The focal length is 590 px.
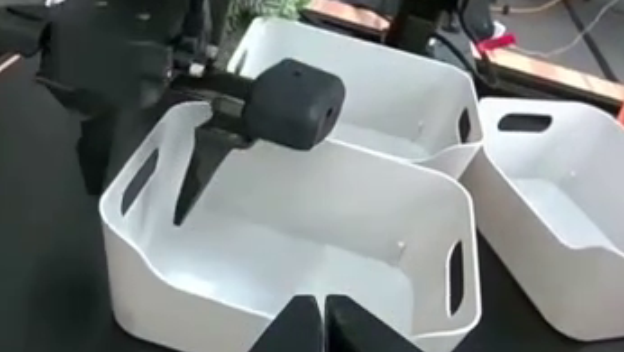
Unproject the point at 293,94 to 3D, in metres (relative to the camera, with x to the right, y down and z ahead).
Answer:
(-0.010, -0.040, 0.297)

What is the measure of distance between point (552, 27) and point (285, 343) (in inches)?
167.23

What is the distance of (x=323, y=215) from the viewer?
1.375ft

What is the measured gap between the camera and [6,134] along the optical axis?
0.439 metres

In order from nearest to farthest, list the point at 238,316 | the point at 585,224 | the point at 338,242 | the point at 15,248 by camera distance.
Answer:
the point at 238,316 → the point at 15,248 → the point at 338,242 → the point at 585,224

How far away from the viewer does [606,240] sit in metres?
0.521

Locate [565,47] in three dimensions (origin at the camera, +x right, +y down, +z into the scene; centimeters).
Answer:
(152.0, -76.1, 369.3)

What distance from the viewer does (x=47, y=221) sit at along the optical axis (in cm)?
37.6

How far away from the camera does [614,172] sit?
53.6 cm

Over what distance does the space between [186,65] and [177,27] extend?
0.059 feet

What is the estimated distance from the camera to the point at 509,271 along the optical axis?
0.454 metres

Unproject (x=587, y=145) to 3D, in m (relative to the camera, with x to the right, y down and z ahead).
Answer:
(0.256, -0.027, 0.566)

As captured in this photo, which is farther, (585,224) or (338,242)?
(585,224)

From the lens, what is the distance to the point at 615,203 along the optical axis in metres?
0.526

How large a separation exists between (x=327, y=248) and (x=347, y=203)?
0.037 meters

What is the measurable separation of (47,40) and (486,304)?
0.326 metres

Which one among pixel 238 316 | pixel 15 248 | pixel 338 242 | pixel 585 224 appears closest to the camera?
pixel 238 316

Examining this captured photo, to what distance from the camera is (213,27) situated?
0.299 metres

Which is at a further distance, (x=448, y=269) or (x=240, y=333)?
(x=448, y=269)

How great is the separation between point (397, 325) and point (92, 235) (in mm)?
207

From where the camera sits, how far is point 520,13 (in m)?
4.021

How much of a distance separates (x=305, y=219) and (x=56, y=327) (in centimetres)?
18.3

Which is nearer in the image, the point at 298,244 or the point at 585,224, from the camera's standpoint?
the point at 298,244
